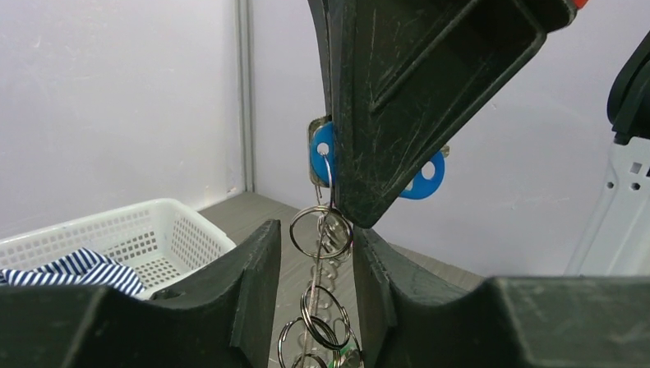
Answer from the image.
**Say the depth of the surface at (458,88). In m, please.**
0.112

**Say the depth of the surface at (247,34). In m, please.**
0.865

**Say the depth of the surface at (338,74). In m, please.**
0.102

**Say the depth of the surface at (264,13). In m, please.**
0.827

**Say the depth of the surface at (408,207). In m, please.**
0.751

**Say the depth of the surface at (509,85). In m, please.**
0.584

